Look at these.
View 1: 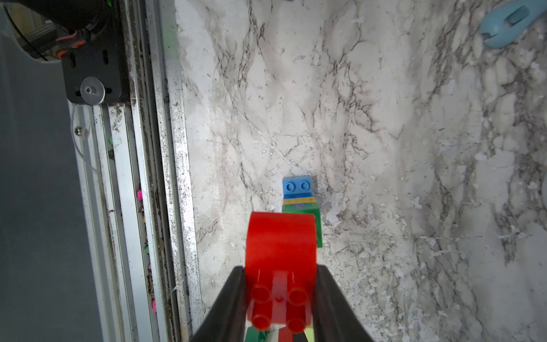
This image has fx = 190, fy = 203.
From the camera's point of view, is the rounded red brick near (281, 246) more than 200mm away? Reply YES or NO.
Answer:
NO.
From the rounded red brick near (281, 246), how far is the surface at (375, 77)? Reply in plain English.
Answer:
Somewhere around 216mm.
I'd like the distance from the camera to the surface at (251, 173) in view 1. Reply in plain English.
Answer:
The camera is 236mm from the surface at (251, 173) in view 1.
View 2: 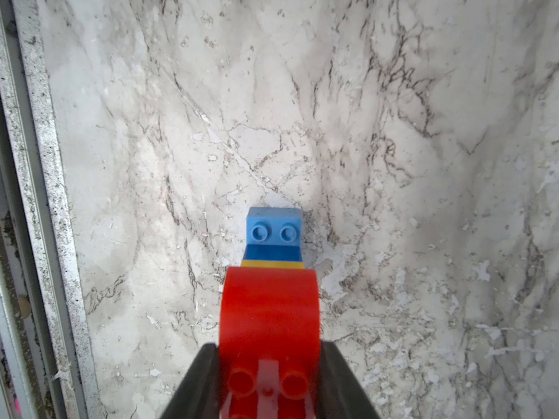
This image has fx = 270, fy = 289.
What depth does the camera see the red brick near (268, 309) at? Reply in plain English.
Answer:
That's 83mm.
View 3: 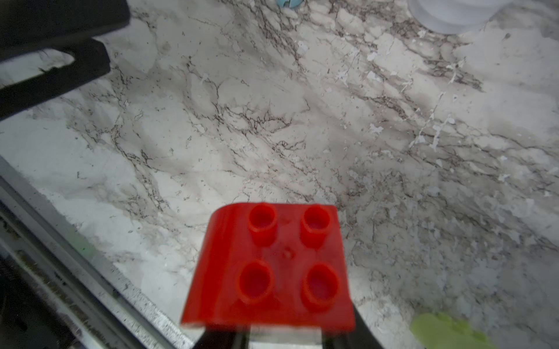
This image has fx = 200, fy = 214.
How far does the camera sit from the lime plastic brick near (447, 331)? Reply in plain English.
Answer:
The lime plastic brick near (447, 331) sits about 157mm away.
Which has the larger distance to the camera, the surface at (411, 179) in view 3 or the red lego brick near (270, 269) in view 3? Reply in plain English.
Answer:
That's the surface at (411, 179) in view 3.
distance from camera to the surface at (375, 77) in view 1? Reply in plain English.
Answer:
Its depth is about 217mm.
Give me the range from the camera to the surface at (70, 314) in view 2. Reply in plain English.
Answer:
Roughly 208mm from the viewpoint.
